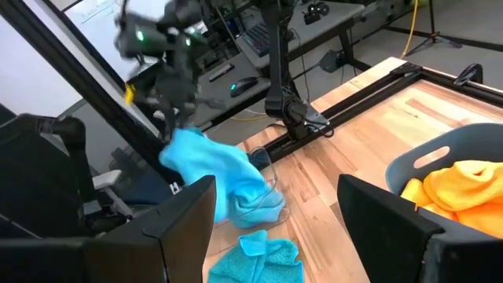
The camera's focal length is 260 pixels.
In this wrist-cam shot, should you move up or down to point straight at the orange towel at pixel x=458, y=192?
The gripper should go down.
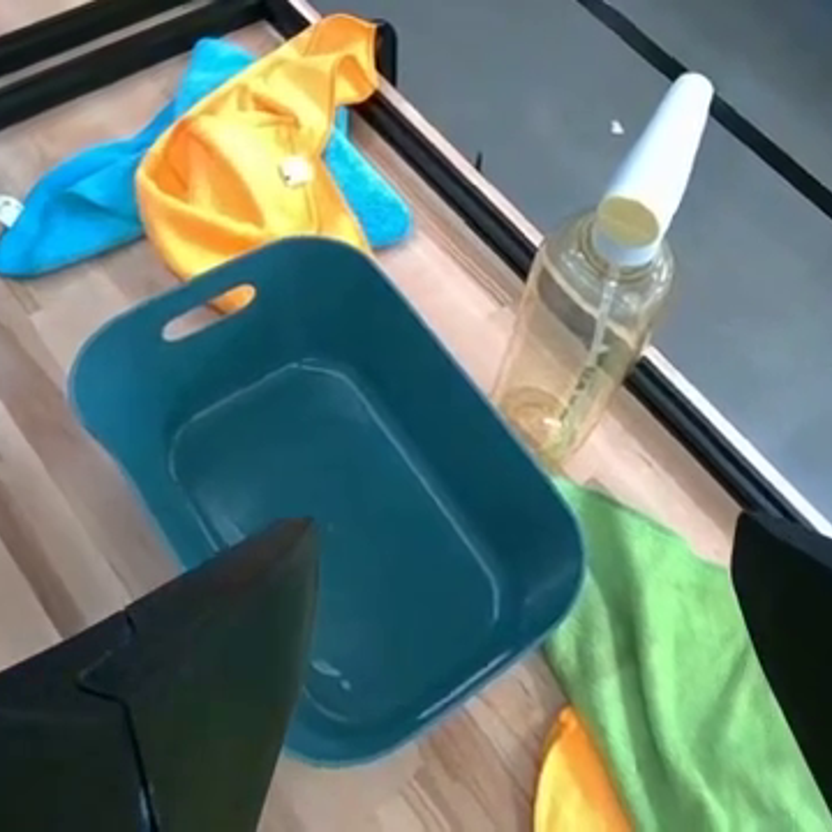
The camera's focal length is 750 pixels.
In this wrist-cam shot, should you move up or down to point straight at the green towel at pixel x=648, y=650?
The gripper should go down.
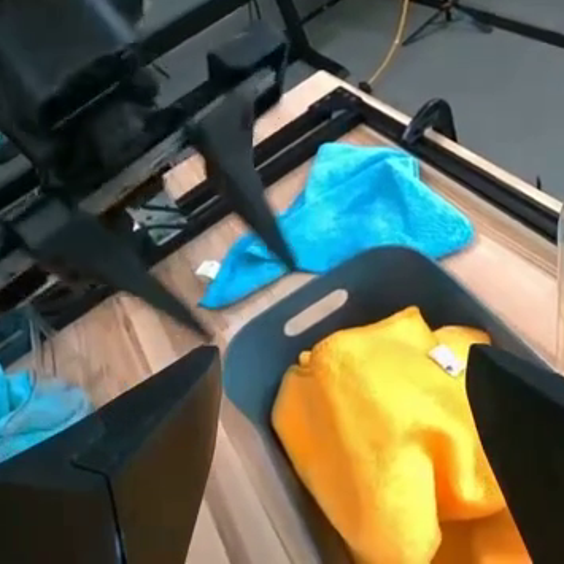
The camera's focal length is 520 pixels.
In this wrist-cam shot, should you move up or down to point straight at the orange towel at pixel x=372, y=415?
The gripper should go down.
